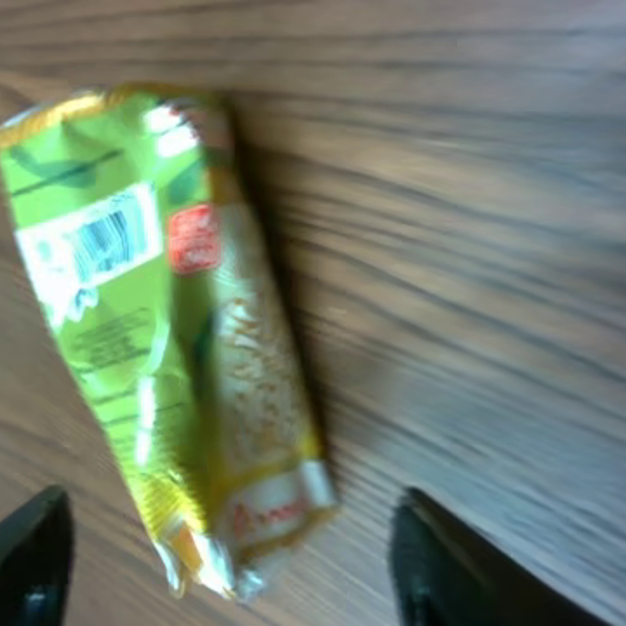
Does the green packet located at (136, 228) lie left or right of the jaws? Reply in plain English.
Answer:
The green packet located at (136, 228) lies to the gripper's left.
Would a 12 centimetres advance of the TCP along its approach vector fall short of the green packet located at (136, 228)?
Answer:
No.
